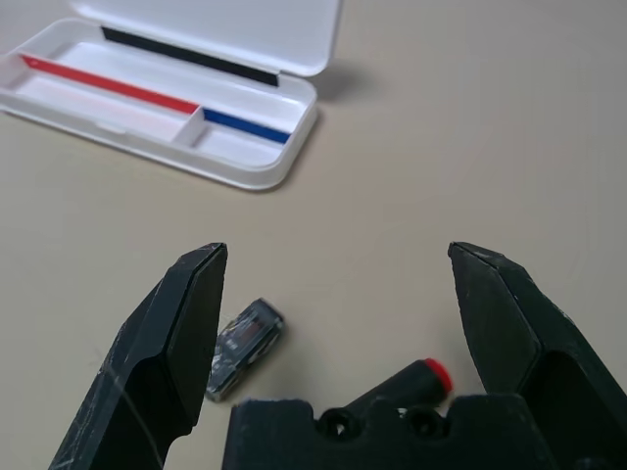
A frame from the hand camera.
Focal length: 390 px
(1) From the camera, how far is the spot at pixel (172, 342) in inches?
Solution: 3.1
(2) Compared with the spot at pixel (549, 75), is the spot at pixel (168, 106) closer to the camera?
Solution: Yes.
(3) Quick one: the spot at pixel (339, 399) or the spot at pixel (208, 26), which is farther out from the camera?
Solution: spot at pixel (208, 26)
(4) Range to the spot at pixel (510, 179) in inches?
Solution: 8.9
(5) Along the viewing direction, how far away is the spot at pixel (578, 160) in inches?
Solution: 9.3
